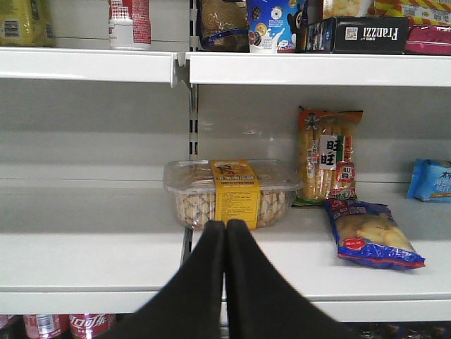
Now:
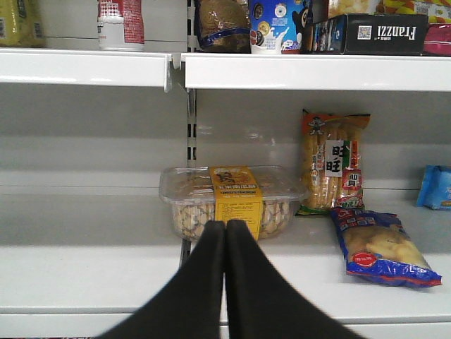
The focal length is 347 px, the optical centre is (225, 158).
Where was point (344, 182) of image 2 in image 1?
[337, 175]
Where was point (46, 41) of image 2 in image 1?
[57, 41]
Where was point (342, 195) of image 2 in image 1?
[335, 187]
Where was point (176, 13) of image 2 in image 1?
[179, 14]
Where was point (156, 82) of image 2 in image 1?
[163, 78]
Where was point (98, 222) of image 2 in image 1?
[105, 212]
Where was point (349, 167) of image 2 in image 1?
[342, 160]
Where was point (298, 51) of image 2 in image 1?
[293, 51]
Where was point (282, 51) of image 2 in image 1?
[278, 51]
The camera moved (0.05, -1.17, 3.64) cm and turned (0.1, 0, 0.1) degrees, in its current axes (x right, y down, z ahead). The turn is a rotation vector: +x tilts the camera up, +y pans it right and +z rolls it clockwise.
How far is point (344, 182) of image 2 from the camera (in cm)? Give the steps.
In image 1: (337, 175)
Lens distortion: small
Without the rotation = (337, 175) rotated by (-0.1, 0, -0.1) degrees = (337, 175)
Parallax in x = 337 - 344 = -7 px, too small to triangulate
Depth by eye ≈ 65.9 cm
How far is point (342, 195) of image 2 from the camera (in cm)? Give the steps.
In image 1: (335, 187)
Lens distortion: small
Without the rotation = (335, 187) rotated by (-0.1, 0, -0.1) degrees = (335, 187)
Parallax in y = 187 - 195 = -8 px, too small to triangulate
Depth by eye ≈ 66.0 cm
